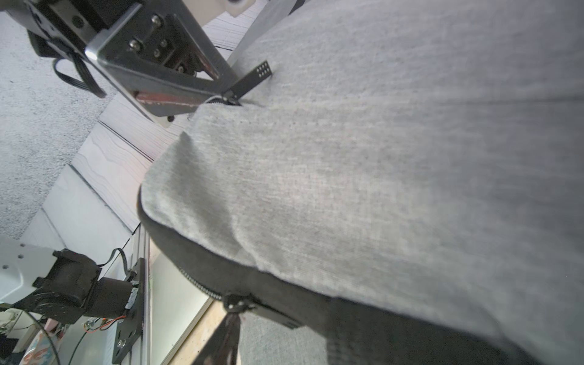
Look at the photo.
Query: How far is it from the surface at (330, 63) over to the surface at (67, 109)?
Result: 0.682 metres
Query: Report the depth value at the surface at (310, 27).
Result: 0.116 metres
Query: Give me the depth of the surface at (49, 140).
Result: 0.487 metres
